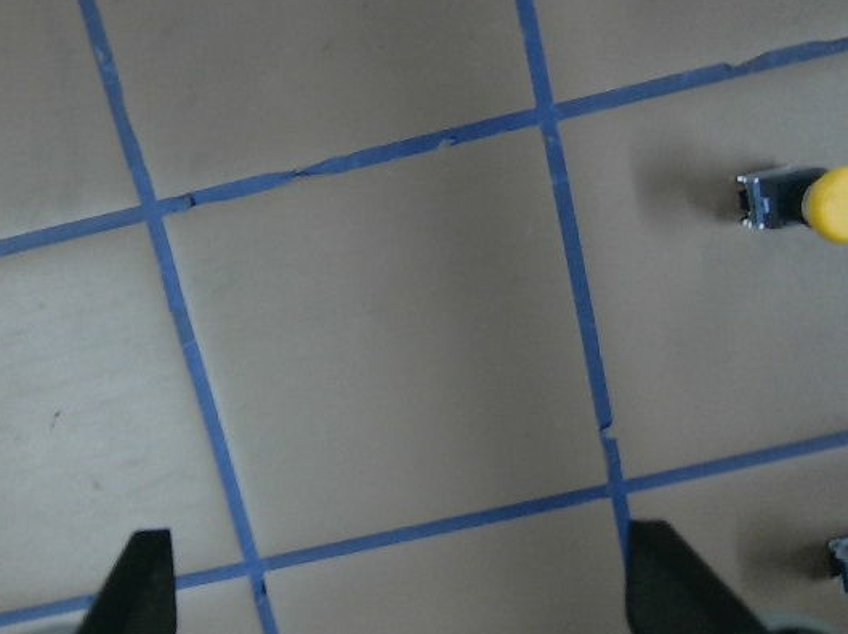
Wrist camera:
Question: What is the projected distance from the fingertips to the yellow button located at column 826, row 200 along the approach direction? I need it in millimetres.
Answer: 208 millimetres.

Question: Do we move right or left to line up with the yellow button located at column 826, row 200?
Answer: Right.

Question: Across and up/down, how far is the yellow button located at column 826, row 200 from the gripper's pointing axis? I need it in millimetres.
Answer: 222 millimetres to the right; 71 millimetres up.

